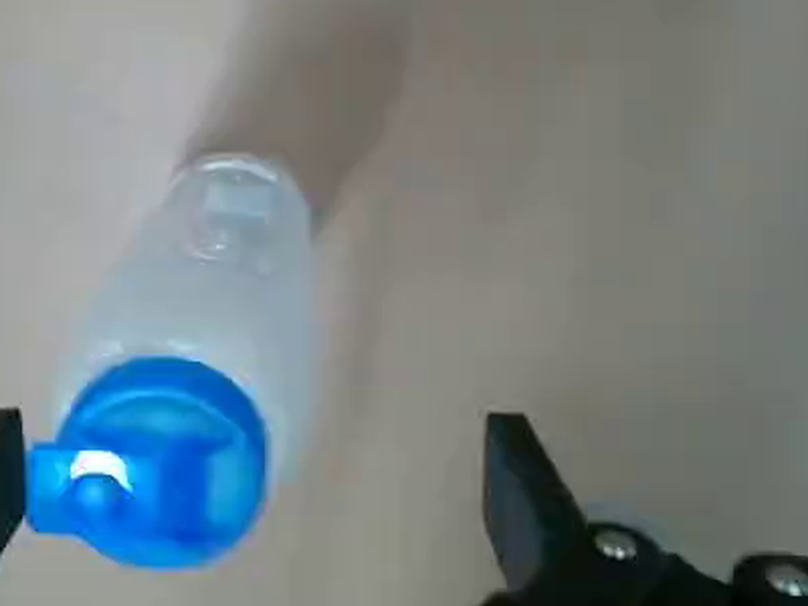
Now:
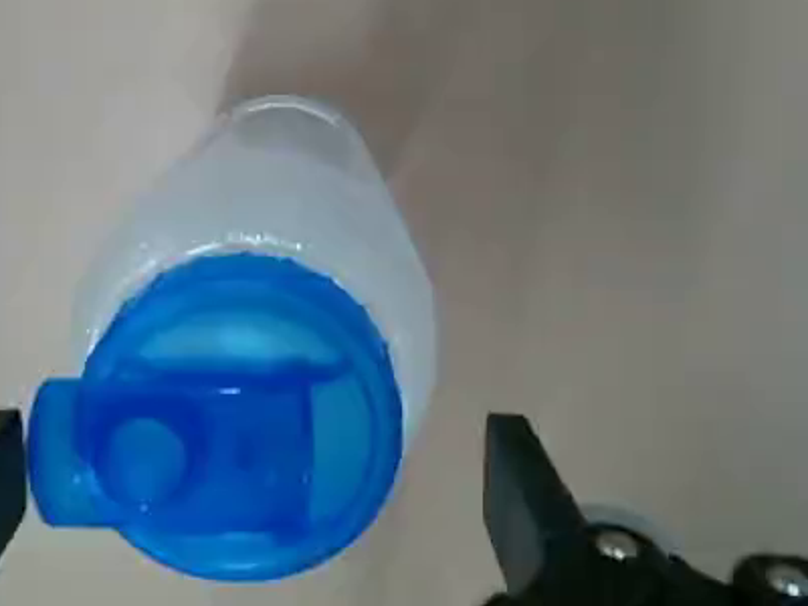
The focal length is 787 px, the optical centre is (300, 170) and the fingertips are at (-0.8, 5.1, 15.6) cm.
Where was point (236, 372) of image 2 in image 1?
[161, 443]
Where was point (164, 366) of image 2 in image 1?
[113, 439]
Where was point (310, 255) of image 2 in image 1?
[219, 356]
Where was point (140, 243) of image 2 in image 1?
[101, 334]
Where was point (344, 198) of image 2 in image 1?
[253, 302]
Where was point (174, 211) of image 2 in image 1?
[126, 310]
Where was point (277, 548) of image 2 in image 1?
[188, 549]
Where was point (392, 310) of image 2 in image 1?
[275, 395]
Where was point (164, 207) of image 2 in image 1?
[120, 303]
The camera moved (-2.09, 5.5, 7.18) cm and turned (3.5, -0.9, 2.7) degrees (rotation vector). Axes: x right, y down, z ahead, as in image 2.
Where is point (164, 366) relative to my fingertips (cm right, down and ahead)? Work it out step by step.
In image 1: (113, 439)
Lens distortion: small
Without the rotation = (113, 439) rotated by (-3.5, 0.9, -2.7) degrees = (136, 501)
Shift in y = 501 - 366 = 135 px
Pixels from centre = 501 - 170 = 331 px
Depth = (focal length * move down - pixels from centre * move ahead) / shift = (787 * 5.5 - 331 * 7.18) / 135 = (4328.5 - 2376.58) / 135 = 1951.92 / 135 = 14.5 cm
Right of the camera = (x - centre x) * depth / focal length = (164 - 300) * 14.5 / 787 = -2.5 cm
Down from the camera = (y - centre y) * depth / focal length = (366 - 170) * 14.5 / 787 = 3.6 cm
From the fingertips = (right, down, depth) - fingertips = (-2.5, 3.6, 14.5) - (-0.8, 5.1, 15.6) = (-1.7, -1.5, -1.1) cm
Would the fingertips close on that exact spot? maybe
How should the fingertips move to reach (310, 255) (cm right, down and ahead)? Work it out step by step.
In image 1: (219, 356)
Lens distortion: small
Without the rotation = (219, 356) rotated by (-3.5, 0.9, -2.7) degrees = (240, 411)
Shift in y = 411 - 255 = 156 px
Pixels from centre = 411 - 170 = 241 px
Depth = (focal length * move down - pixels from centre * move ahead) / shift = (787 * 5.5 - 241 * 7.18) / 156 = (4328.5 - 1730.38) / 156 = 2598.12 / 156 = 16.7 cm
Right of the camera = (x - centre x) * depth / focal length = (310 - 300) * 16.7 / 787 = 0.2 cm
Down from the camera = (y - centre y) * depth / focal length = (255 - 170) * 16.7 / 787 = 1.8 cm
From the fingertips = (right, down, depth) - fingertips = (0.2, 1.8, 16.7) - (-0.8, 5.1, 15.6) = (1.0, -3.3, 1.1) cm
Would the fingertips close on that exact spot? no
